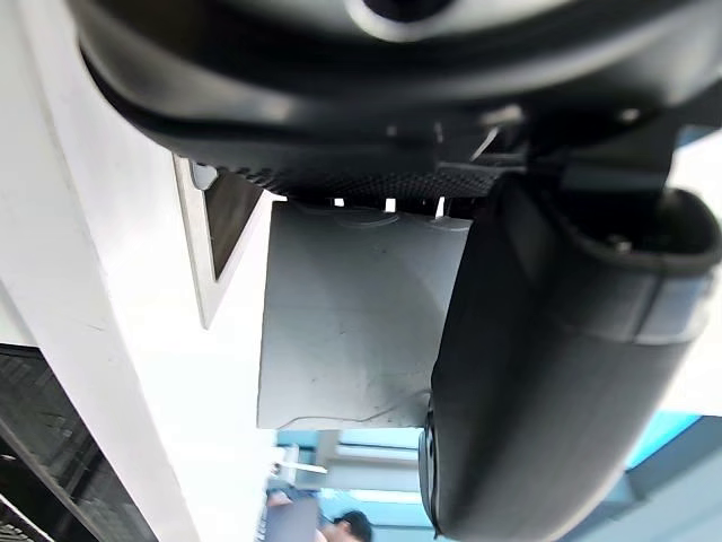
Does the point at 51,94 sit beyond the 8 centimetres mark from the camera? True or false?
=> true
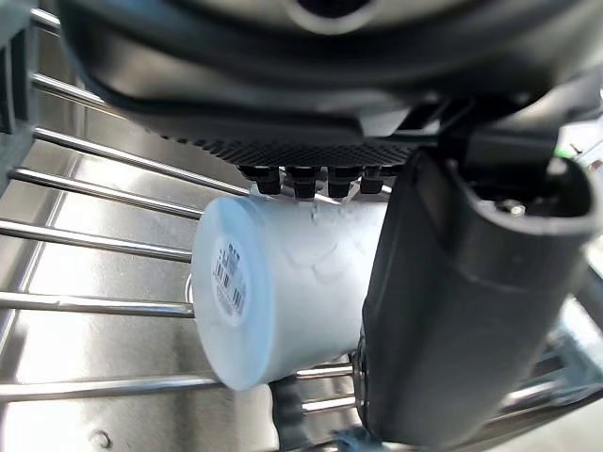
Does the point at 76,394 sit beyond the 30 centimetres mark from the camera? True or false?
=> false
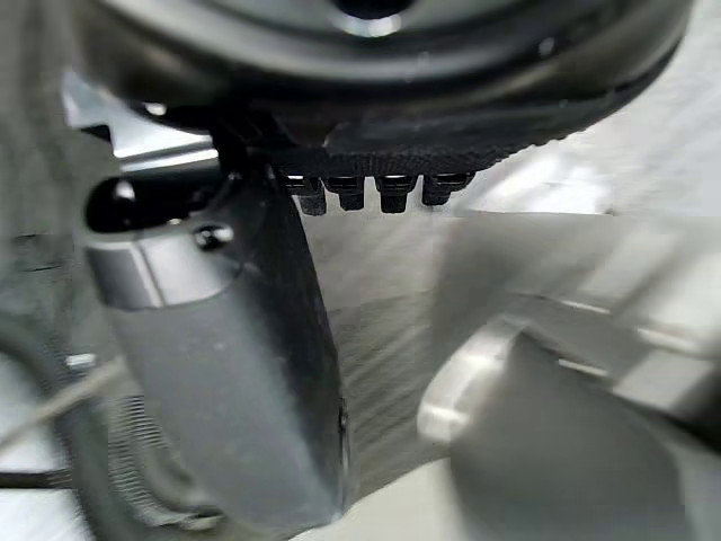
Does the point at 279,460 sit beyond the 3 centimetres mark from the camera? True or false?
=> true
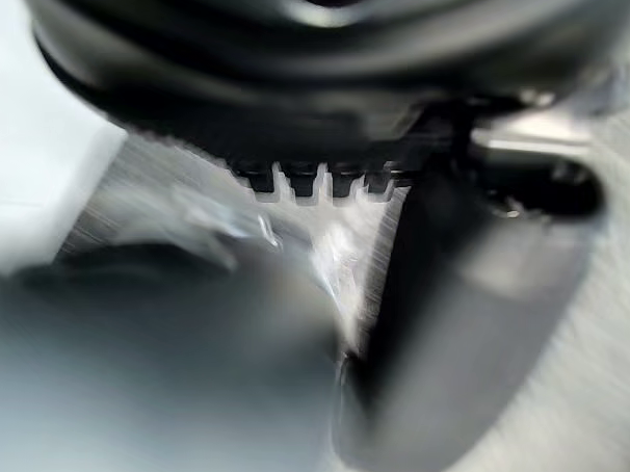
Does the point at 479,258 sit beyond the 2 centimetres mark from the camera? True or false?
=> true
